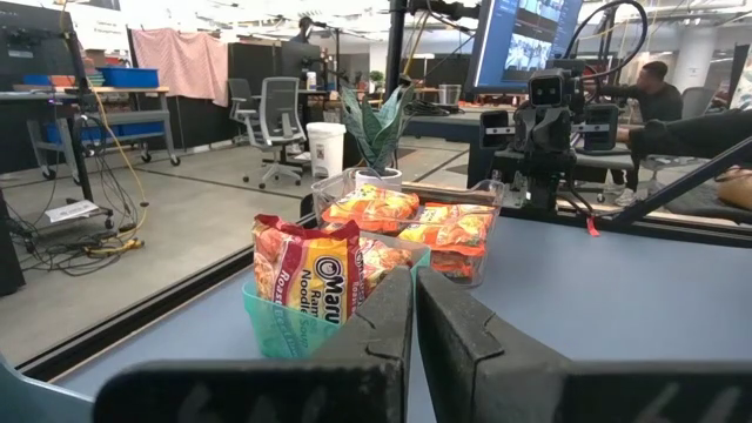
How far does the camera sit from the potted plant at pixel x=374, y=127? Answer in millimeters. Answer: 714 millimeters
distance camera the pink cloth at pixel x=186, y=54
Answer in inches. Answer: 201.7 inches
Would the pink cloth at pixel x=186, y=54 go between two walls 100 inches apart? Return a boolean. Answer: true
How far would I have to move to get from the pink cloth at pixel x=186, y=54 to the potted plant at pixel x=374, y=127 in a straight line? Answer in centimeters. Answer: 550.5 centimeters
